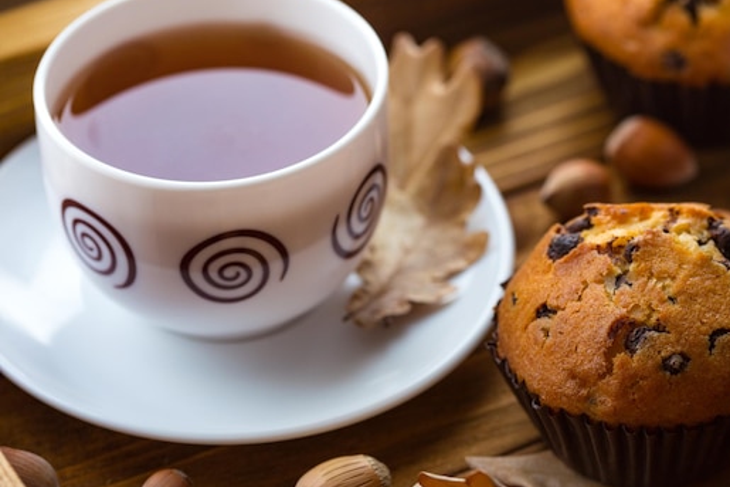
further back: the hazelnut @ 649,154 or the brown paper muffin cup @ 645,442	hazelnut
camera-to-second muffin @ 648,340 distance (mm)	415
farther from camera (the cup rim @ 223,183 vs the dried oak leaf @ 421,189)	dried oak leaf
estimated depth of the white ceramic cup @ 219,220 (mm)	428
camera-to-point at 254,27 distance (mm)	489
